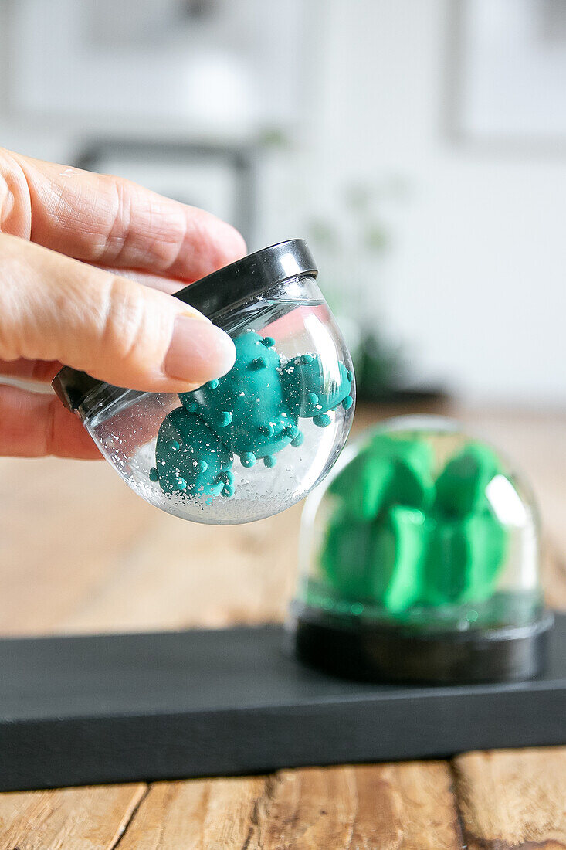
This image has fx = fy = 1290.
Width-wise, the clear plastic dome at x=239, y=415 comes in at 5.3 centimeters.
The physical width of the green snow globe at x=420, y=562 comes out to 7.0 centimeters.
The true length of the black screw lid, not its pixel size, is 5.8 centimeters.
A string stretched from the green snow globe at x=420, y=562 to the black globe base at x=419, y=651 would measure 2.4 centimeters.
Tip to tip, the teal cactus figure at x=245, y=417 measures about 4.6 centimeters.
